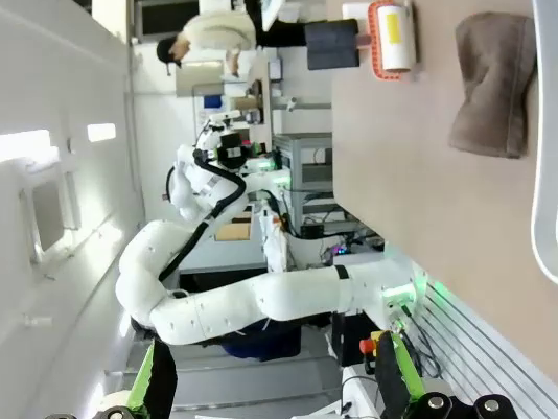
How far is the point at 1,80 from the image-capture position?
1.974 m

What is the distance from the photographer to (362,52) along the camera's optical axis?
598 millimetres

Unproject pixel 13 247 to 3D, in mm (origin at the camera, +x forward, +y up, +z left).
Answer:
(2054, -222, 1725)

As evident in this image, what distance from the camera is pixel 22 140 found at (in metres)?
2.277

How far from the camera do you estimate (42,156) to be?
2.595 metres

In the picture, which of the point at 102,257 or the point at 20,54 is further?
the point at 102,257

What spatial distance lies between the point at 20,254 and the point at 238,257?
391.2 centimetres

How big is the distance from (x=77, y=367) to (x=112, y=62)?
3864 millimetres

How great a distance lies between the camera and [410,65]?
0.537 meters

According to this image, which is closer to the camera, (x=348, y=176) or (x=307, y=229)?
(x=348, y=176)

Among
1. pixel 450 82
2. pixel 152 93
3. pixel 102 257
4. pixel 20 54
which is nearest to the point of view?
pixel 450 82

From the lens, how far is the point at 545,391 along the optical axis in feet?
1.445

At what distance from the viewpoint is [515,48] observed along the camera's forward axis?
12.53 inches

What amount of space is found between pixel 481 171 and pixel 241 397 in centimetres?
371.5

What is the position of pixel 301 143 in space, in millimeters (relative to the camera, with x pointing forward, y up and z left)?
(2450, 427, -147)

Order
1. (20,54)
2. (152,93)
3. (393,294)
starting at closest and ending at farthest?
(393,294)
(20,54)
(152,93)

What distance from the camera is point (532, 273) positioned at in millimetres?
348

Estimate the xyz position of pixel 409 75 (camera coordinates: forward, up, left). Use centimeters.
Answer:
(58.5, 22.3, -21.7)

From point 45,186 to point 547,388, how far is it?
316.8cm

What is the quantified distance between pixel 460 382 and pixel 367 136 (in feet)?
1.832

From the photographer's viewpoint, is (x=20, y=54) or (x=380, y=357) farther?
(x=20, y=54)

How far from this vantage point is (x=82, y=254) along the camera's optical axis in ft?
10.661

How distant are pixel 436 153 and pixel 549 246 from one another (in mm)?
265
